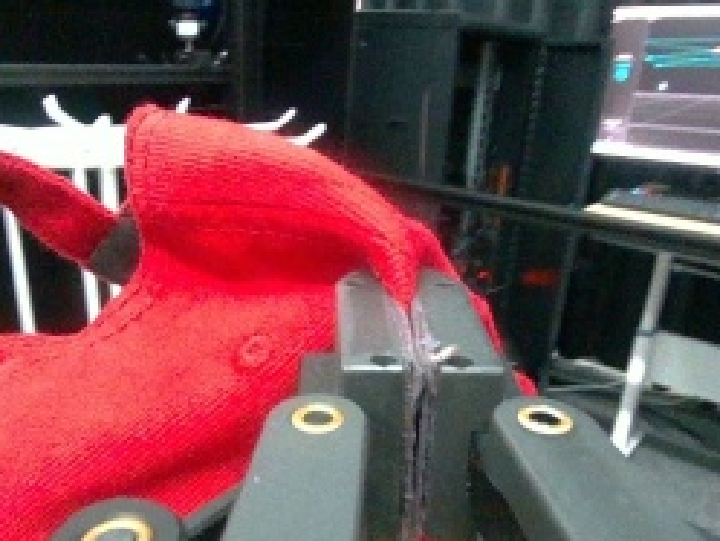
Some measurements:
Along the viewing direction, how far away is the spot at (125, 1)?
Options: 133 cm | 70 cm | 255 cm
133 cm
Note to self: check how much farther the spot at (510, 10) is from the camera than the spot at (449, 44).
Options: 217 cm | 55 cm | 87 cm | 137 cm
55 cm
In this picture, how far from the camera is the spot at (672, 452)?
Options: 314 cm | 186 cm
186 cm
